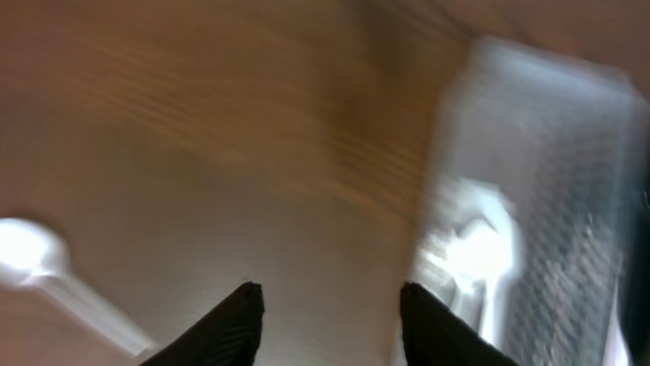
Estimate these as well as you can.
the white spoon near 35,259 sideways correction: Left: 252 millimetres.
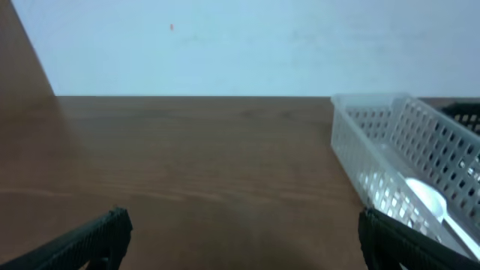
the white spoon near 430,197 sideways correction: Right: 233 millimetres.
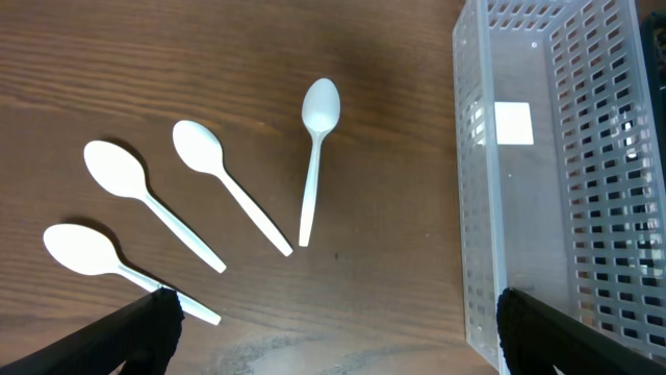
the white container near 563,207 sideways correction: Right: 226 millimetres.
